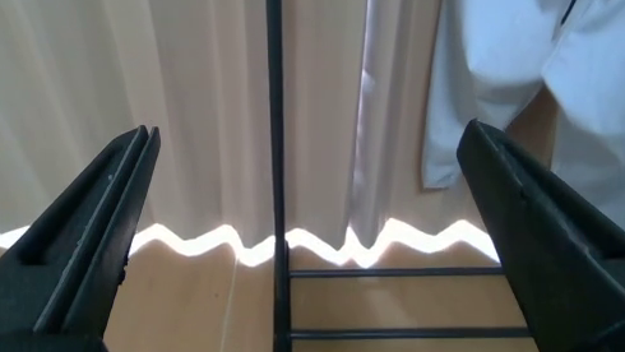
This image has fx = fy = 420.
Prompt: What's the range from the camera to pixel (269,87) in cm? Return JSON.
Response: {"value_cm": 62.7}

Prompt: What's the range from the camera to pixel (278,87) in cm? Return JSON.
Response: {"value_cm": 62.6}

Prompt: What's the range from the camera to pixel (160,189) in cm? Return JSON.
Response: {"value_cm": 101.4}

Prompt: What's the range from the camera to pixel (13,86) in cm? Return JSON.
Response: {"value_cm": 81.3}

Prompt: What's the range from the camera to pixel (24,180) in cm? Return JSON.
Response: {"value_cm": 98.4}

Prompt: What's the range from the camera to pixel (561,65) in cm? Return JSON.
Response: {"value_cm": 57.3}

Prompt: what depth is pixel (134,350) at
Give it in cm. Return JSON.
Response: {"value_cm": 88.3}

